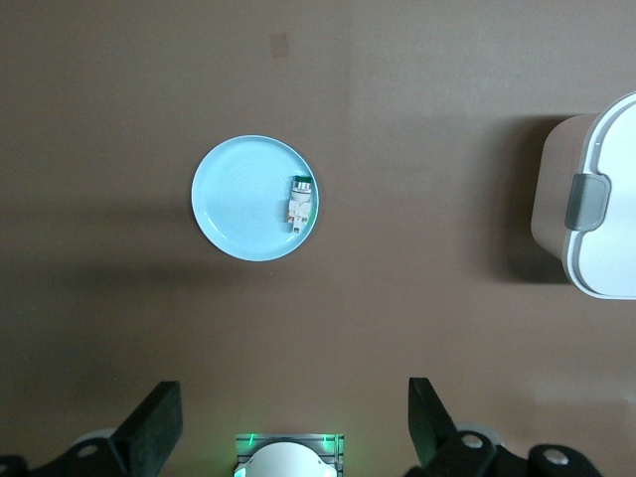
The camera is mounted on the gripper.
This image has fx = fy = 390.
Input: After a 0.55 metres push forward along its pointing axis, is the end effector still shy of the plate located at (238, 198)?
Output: no
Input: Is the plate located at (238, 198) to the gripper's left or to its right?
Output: left
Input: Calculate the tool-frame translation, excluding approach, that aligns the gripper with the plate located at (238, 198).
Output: left by 0.115 metres and up by 0.092 metres
